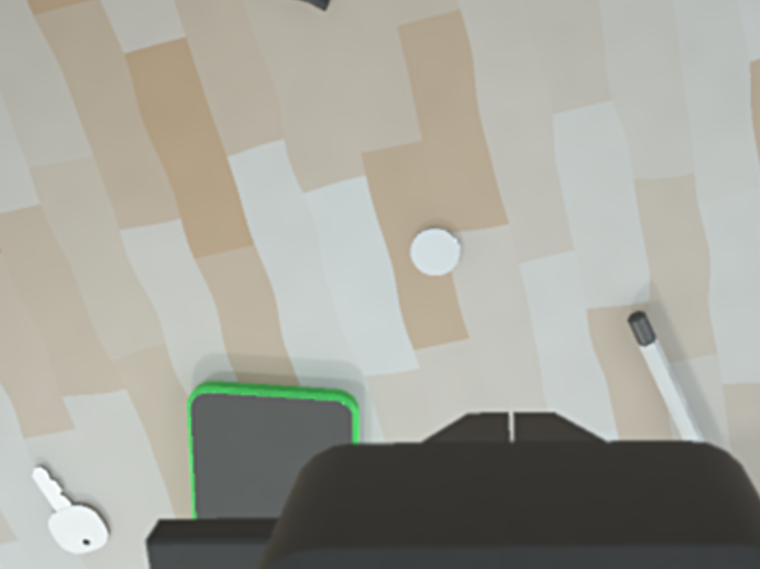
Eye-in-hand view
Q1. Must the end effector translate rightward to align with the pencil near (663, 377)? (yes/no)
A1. Yes.

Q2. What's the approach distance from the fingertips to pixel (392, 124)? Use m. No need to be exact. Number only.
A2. 0.17

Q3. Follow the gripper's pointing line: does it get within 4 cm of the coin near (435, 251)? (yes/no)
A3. Yes.

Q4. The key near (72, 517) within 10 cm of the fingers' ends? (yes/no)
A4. No.

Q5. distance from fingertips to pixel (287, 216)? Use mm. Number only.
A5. 189

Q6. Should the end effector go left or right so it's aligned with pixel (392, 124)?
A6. left

